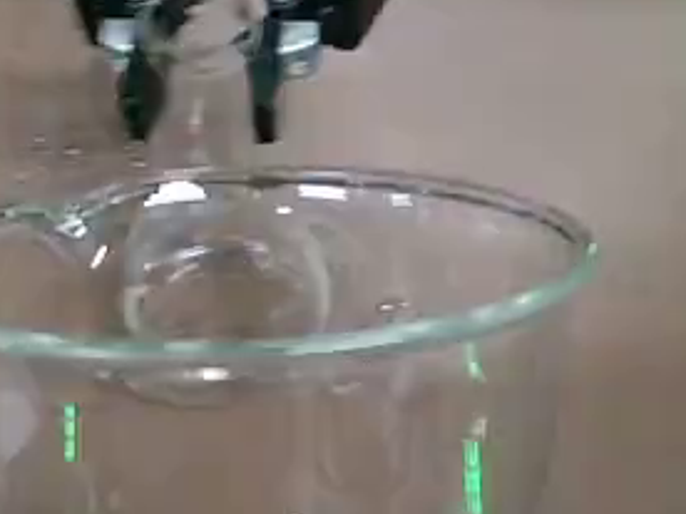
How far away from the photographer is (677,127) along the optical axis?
1.870 feet

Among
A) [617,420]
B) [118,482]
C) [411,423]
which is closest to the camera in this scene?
[118,482]

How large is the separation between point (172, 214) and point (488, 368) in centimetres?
9.3

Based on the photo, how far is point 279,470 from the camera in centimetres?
18.7

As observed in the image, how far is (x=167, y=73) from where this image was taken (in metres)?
0.334

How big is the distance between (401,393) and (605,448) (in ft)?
0.768

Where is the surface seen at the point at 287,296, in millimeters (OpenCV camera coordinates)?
(-17, 12, 282)

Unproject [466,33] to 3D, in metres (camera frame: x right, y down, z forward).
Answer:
(0.076, -0.139, 0.605)

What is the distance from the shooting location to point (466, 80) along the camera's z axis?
1.878ft

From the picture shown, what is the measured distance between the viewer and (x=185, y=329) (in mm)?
269

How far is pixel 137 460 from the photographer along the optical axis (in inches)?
6.91

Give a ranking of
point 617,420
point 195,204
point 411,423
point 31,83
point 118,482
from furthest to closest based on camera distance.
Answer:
point 31,83
point 617,420
point 195,204
point 411,423
point 118,482

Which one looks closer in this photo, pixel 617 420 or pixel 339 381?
pixel 339 381

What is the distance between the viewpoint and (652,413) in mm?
424

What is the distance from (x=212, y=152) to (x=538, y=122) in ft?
0.821

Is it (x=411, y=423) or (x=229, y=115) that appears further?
(x=229, y=115)

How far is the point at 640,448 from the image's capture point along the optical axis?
0.410 metres

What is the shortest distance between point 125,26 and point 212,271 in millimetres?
111

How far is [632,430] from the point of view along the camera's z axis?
0.416 m

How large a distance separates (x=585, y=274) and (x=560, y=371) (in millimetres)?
57

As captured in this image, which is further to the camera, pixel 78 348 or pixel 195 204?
pixel 195 204

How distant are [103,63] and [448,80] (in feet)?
0.651

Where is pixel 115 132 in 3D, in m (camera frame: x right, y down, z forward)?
(-0.119, -0.064, 0.499)
